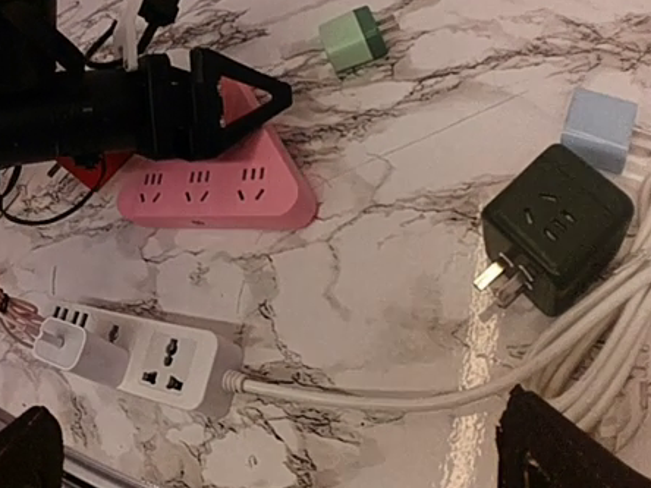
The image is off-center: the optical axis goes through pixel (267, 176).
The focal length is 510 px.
What translation, in cm, carries the fingertip point onto the pink triangular power strip? Express it along the camera axes: x right, y down, z forward.
=> (-1.1, -4.5, 22.9)
Please provide the x, y, z coordinates, in cm, of the plug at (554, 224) in a frame centered at the closed fingertips of the gripper and aligned with the camera (x right, y down, z forward).
=> (12.8, -3.1, 11.0)
